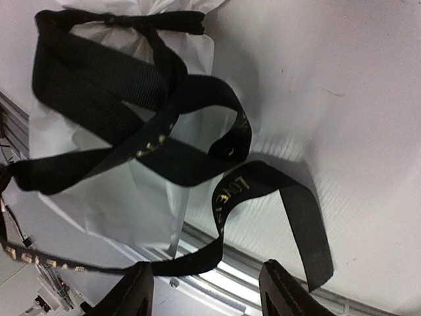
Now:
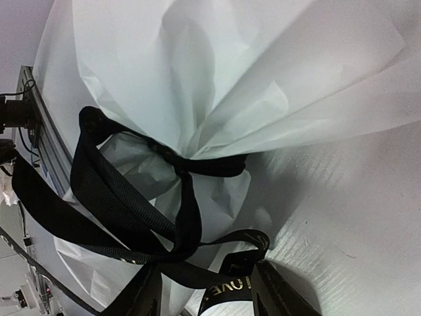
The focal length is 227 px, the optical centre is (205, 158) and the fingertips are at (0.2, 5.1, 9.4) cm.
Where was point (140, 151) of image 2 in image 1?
[98, 30]
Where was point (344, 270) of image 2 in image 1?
[337, 118]
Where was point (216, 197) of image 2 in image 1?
[184, 55]
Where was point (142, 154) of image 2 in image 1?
[101, 31]
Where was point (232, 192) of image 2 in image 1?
[199, 51]
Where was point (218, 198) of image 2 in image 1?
[185, 56]
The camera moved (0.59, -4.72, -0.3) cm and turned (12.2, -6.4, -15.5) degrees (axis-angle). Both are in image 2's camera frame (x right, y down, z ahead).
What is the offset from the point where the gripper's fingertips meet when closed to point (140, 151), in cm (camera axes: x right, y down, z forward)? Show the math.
In image 1: (98, 30)
Lens distortion: too large to triangulate
Depth ≈ 10.9 cm
Right of the camera = (x − centre x) × depth / focal length = (140 − 205) × 10.9 / 227 = -3.1 cm
Down from the camera = (y − centre y) × depth / focal length = (151 − 158) × 10.9 / 227 = -0.3 cm
Offset = (right, down, depth) − fingertips = (-3.1, -0.3, 10.9) − (0.2, 5.1, 9.4) = (-3.3, -5.4, 1.5) cm
Is that point where the fingertips would close? no
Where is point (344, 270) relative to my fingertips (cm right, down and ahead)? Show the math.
In image 1: (337, 118)
Lens distortion: too large to triangulate
Depth ≈ 10.8 cm
Right of the camera ≈ 8.4 cm
Down from the camera ≈ 6.8 cm
Offset = (right, down, depth) − fingertips = (8.4, 6.8, 10.8) − (0.2, 5.1, 9.4) = (8.2, 1.7, 1.4) cm
Is that point where the fingertips would close? no
